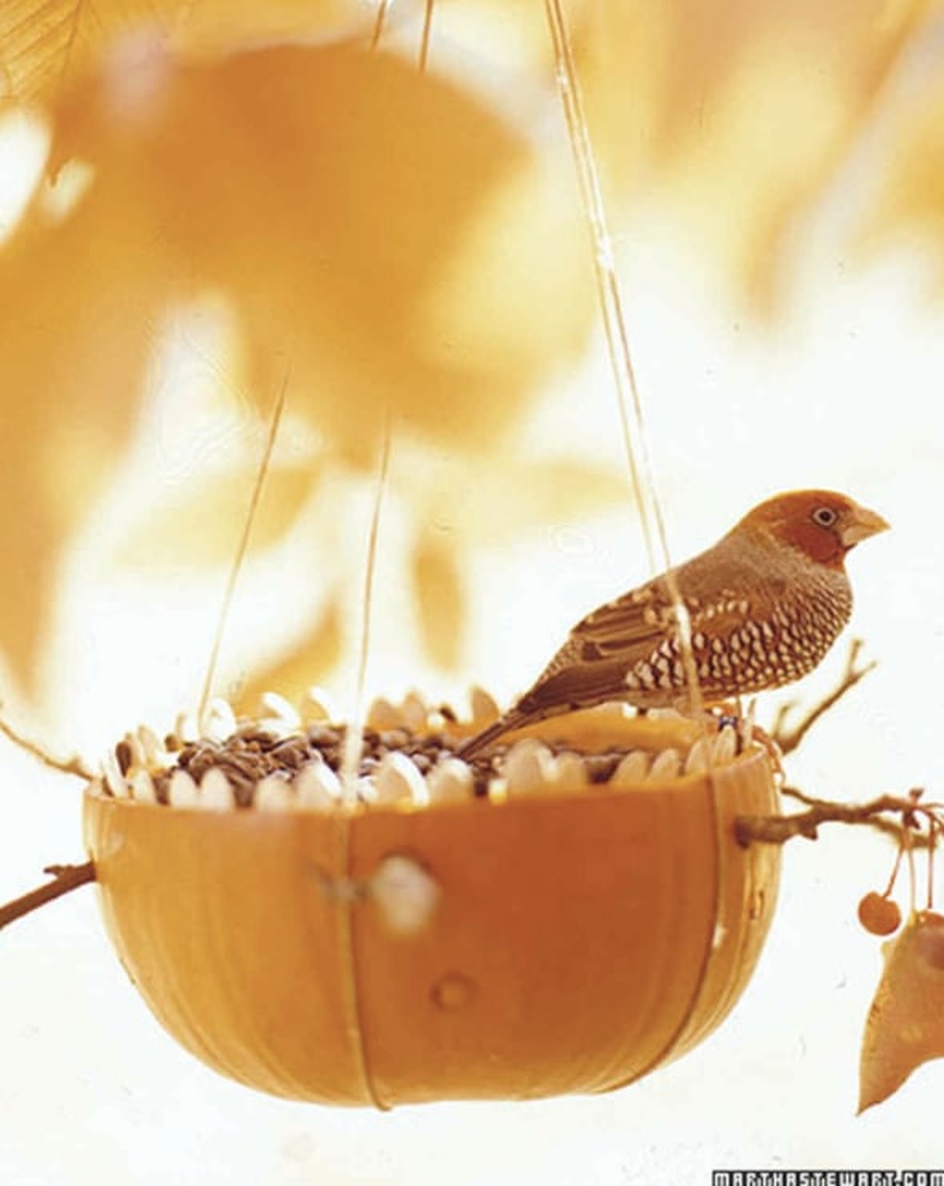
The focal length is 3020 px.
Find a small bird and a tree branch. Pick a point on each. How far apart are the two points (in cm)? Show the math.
Small bird: pixel (728, 618), depth ≈ 81.0 cm
Tree branch: pixel (839, 817), depth ≈ 67.0 cm
Offset across the image ≈ 4.5 cm
Depth offset = 81.0 - 67.0 = 14.0 cm
Distance = √(offset across the image² + depth offset²) = √(4.5² + 14.0²) = 14.7 cm
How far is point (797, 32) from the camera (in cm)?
101.1
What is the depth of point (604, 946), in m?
0.68
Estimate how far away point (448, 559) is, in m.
1.06
